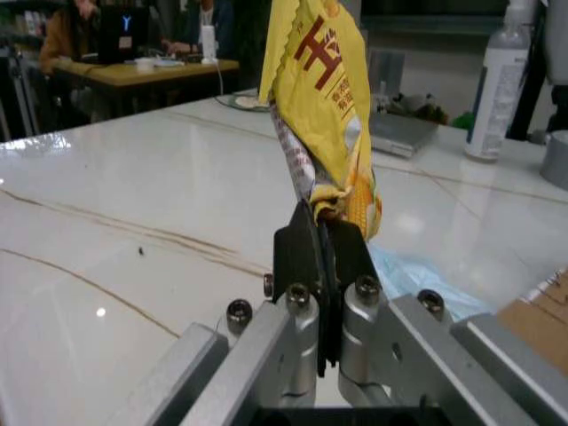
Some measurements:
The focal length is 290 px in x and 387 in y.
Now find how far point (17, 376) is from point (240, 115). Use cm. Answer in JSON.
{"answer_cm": 59.2}
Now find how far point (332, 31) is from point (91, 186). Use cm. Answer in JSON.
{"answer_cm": 43.3}
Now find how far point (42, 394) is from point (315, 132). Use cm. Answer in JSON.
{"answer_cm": 22.2}
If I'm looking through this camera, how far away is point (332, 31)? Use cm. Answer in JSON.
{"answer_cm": 11.4}
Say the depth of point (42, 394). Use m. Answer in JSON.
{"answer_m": 0.192}
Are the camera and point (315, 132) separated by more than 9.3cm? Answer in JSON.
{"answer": true}
